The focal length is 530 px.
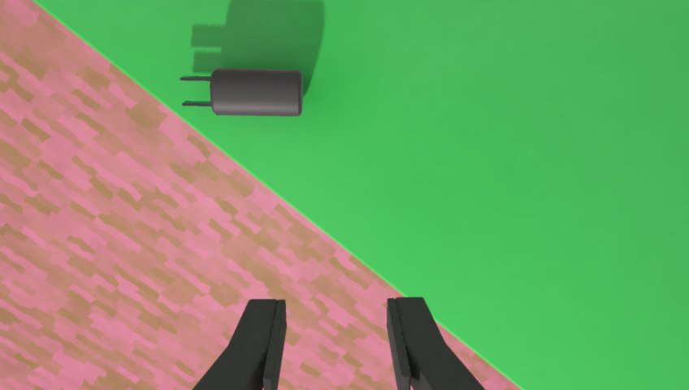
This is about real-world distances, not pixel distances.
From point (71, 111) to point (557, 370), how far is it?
896 millimetres

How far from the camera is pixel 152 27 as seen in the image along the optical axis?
10.65 inches

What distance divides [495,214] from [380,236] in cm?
6.9

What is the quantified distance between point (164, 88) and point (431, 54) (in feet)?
0.47

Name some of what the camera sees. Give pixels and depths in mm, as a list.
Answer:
- plug (253,92): 257 mm

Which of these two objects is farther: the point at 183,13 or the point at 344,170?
the point at 344,170

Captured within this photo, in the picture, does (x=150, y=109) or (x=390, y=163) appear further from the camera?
(x=150, y=109)

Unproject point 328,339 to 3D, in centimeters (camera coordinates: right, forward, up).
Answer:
(-3.3, 111.8, -30.4)

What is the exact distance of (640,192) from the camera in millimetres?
311

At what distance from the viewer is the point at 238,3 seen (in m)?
0.27

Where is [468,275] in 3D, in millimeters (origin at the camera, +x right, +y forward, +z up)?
(76, 326, -49)

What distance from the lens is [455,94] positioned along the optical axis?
0.945 feet

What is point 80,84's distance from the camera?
0.92m

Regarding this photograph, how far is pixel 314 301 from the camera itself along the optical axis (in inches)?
42.77

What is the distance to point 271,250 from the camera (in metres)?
1.04

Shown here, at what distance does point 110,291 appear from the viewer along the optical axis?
1061 mm

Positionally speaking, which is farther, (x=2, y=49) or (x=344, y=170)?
(x=2, y=49)

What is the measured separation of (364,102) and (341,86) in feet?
0.05
